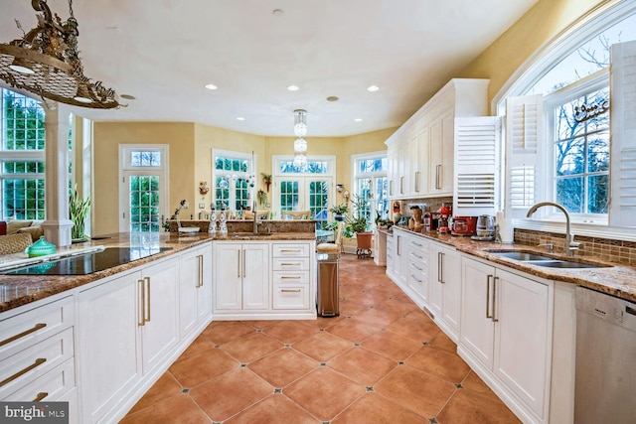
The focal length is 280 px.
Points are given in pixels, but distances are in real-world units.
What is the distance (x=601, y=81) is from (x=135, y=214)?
7322 millimetres

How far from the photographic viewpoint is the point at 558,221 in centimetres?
214

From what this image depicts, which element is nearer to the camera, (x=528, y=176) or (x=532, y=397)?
(x=532, y=397)

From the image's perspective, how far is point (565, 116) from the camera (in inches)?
89.0

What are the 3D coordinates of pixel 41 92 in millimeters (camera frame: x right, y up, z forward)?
(-1693, 729, 1719)

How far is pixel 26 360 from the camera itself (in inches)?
42.4

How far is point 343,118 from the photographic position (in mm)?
5770

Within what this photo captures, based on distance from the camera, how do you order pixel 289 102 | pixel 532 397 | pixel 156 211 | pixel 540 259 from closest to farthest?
pixel 532 397
pixel 540 259
pixel 289 102
pixel 156 211

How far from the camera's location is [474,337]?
2.11 meters

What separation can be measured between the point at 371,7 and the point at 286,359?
10.0 ft

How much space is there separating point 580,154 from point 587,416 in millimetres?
1807

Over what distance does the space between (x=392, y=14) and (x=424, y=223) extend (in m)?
2.74

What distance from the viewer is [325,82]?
13.2 ft

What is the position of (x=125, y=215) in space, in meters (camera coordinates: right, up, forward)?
(-4.17, -0.09, 6.10)

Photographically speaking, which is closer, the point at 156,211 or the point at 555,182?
the point at 555,182

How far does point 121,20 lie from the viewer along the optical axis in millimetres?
2635

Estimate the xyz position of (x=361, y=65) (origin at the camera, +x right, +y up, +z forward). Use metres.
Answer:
(0.54, 1.82, 3.48)

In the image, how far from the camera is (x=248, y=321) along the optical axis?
3025 millimetres

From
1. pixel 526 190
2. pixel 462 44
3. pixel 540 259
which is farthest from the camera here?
pixel 462 44

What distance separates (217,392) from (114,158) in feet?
19.8

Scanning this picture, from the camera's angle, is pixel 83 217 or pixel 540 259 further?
pixel 83 217

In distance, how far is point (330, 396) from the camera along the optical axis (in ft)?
6.03

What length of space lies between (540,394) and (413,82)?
3773mm
